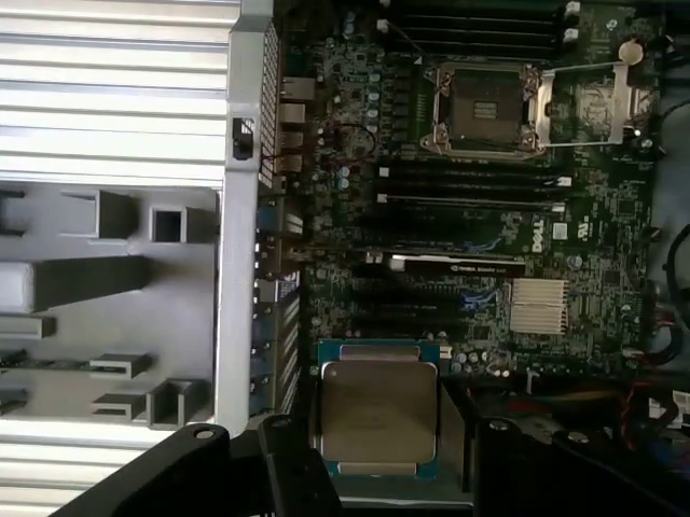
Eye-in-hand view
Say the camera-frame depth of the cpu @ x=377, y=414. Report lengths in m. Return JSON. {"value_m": 0.157}
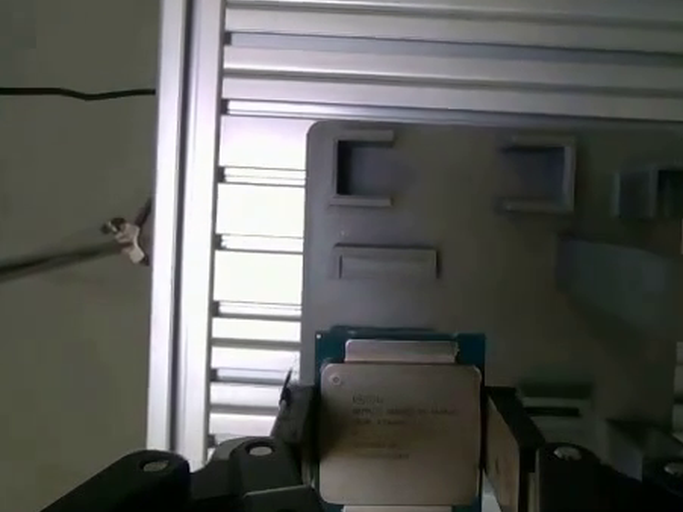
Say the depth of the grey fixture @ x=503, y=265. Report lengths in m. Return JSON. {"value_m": 0.343}
